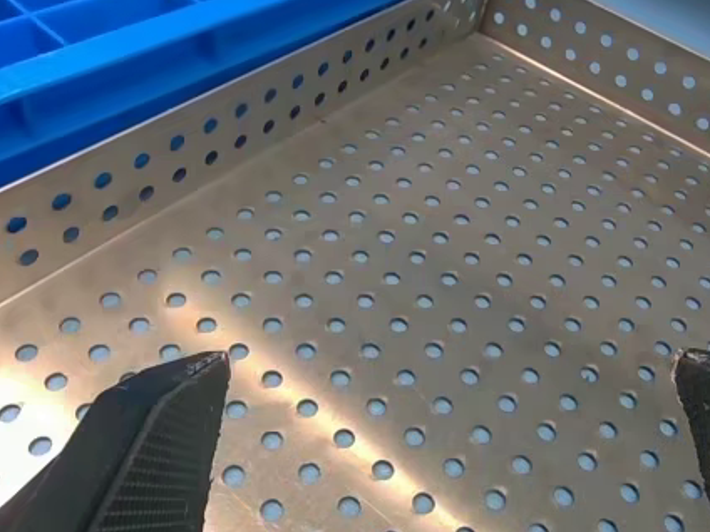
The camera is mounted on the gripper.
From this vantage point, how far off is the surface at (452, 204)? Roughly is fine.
29cm
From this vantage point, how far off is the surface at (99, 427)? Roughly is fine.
7cm
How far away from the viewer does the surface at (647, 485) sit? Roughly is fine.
21cm
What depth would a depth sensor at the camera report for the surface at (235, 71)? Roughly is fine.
29cm
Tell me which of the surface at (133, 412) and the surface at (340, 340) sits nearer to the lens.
The surface at (133, 412)
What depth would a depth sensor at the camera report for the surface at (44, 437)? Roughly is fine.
20cm
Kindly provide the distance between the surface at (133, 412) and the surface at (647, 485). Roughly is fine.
19cm
